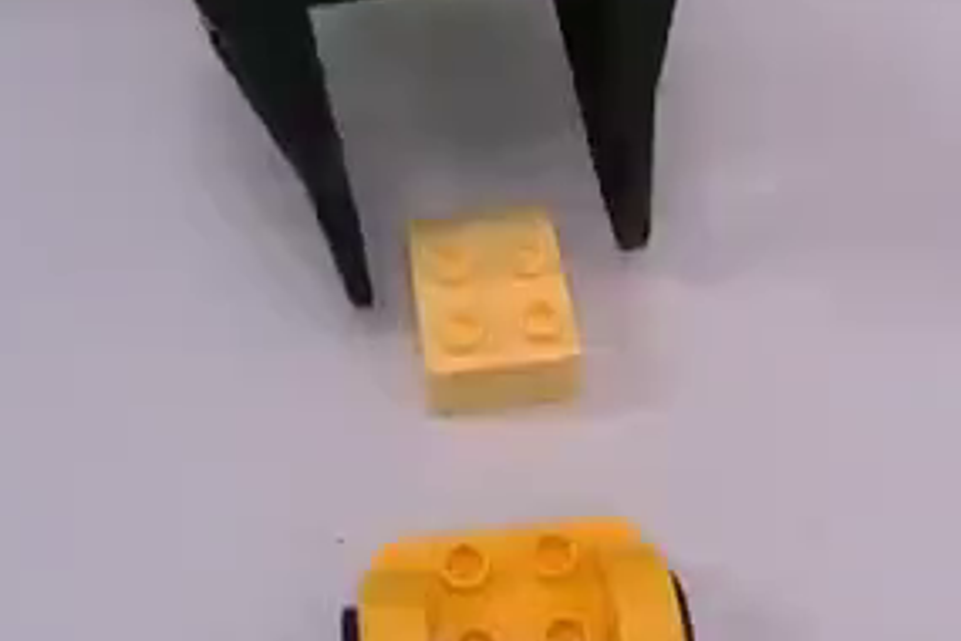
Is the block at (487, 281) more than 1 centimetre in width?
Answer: Yep.
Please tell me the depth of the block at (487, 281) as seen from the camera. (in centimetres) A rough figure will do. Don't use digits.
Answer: Twenty-eight centimetres.
